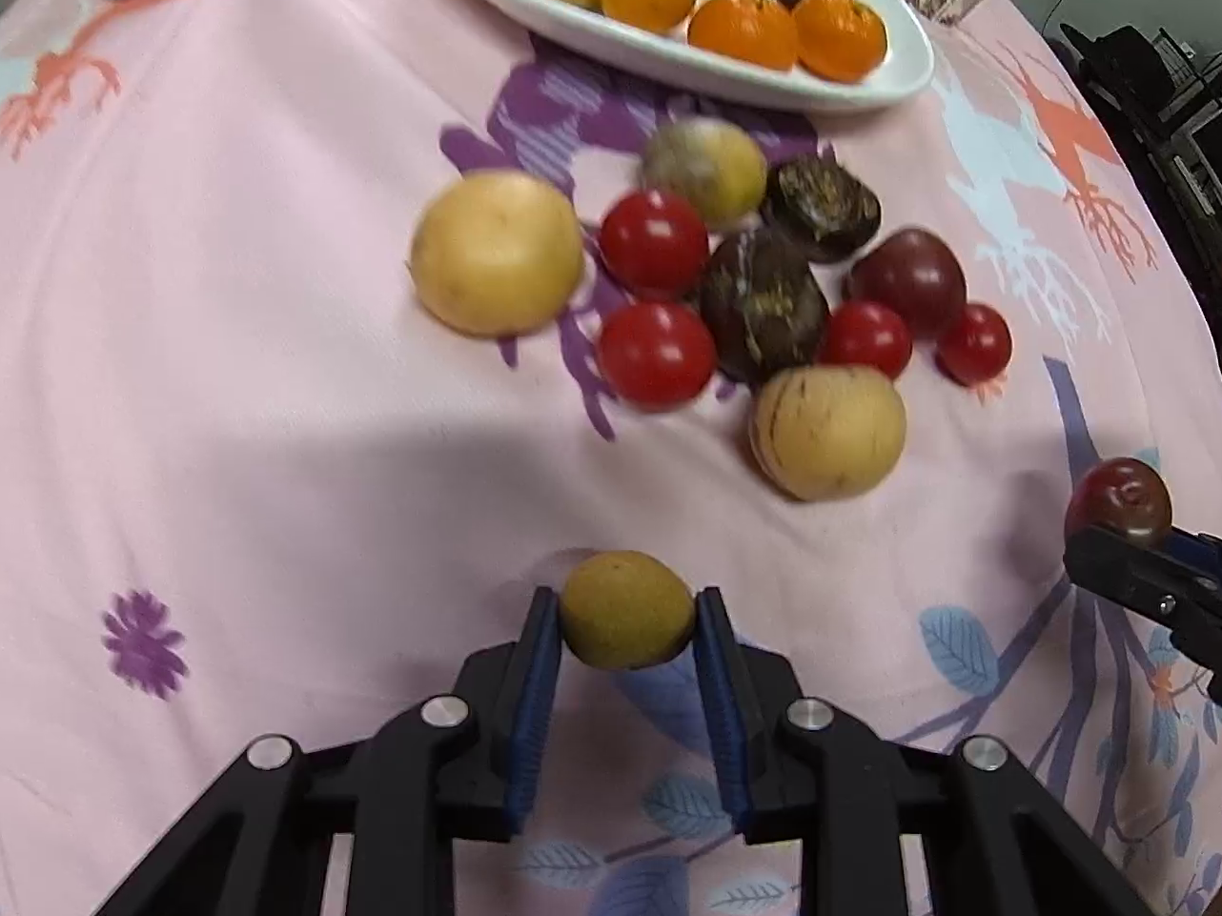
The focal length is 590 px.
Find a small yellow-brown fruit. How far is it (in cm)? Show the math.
Location: (626, 608)
Edge pixels: (559, 611), (696, 611)
Span in the image = 696 − 559 = 137 px
Physical span ≈ 2.7 cm
Depth = focal length × physical span ÷ span in the image = 590 × 2.7 ÷ 137 = 11.6 cm
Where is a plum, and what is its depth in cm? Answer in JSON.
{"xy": [1119, 499], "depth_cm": 12.8}
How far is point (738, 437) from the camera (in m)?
0.16
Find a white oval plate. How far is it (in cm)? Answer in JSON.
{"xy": [895, 30], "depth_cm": 23.6}
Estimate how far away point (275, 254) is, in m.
0.14
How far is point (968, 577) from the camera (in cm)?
17.0
